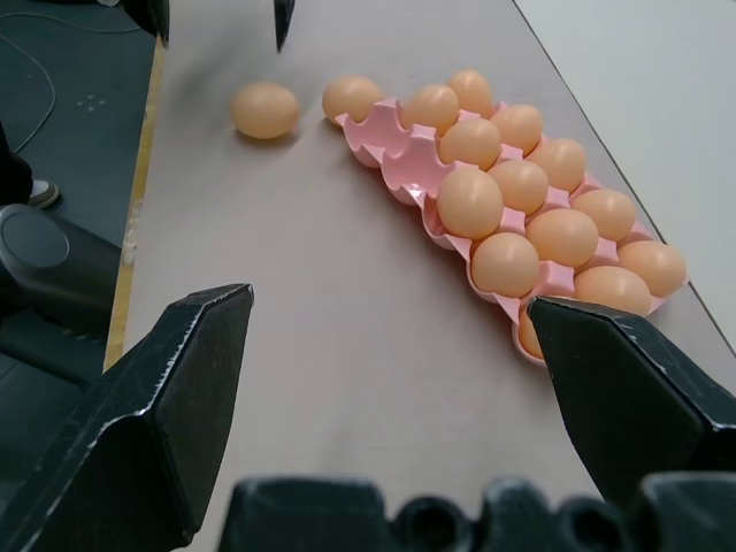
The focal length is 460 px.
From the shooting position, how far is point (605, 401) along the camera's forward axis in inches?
2.96

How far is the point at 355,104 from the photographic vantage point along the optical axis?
1.104 ft

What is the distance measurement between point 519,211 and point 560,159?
60 mm

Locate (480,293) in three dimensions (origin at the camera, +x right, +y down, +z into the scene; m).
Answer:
(0.069, 0.012, 0.266)

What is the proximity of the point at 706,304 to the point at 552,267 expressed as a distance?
5.30 inches

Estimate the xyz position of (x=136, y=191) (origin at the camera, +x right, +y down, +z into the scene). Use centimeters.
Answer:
(-14.8, -5.4, 29.9)

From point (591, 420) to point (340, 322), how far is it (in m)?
0.19

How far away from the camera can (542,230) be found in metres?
0.28

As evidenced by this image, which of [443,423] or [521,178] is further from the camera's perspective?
[521,178]

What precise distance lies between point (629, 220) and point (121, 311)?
12.35 inches

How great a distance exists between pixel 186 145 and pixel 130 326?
0.479 ft

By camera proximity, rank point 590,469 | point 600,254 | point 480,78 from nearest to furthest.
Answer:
point 590,469, point 600,254, point 480,78

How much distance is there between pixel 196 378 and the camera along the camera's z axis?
68mm

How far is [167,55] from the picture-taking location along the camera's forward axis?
38.7 cm

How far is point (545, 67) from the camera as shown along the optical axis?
0.46 metres

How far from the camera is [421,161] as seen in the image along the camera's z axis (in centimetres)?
32.0

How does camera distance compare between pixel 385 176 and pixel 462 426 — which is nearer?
pixel 462 426

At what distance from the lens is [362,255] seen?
29.2cm

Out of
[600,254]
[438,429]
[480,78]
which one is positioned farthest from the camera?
[480,78]

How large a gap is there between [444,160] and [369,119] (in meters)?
0.07

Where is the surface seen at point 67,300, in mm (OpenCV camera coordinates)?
(-266, 25, 409)

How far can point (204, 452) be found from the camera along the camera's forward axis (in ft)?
0.23

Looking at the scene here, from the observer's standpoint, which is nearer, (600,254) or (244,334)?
(244,334)
